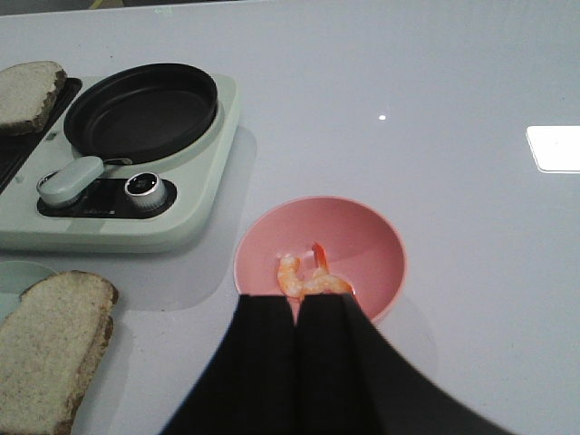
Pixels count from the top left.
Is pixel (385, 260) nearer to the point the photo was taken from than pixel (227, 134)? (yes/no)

Yes

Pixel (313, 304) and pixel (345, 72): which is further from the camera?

pixel (345, 72)

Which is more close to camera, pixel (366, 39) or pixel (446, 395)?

pixel (446, 395)

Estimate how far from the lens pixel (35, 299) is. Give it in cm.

38.7

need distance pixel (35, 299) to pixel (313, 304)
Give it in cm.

36.6

